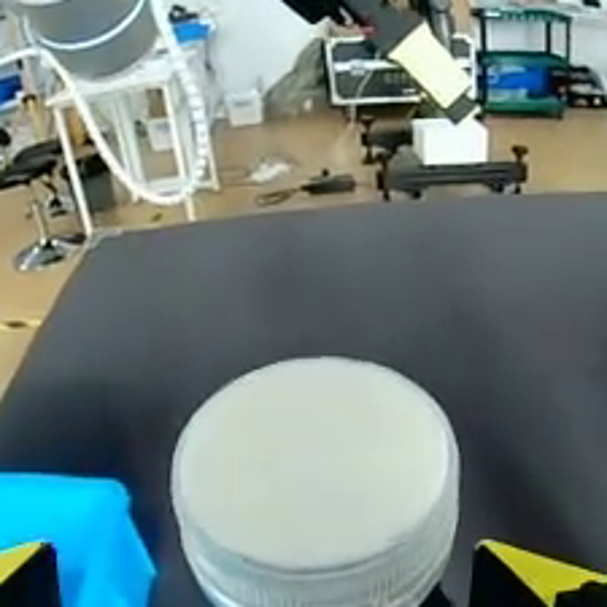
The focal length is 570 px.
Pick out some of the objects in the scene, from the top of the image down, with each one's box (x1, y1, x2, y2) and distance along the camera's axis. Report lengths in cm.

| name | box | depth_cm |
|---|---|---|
| white box | [224, 92, 264, 127] | 386.0 |
| white box | [413, 119, 488, 167] | 232.3 |

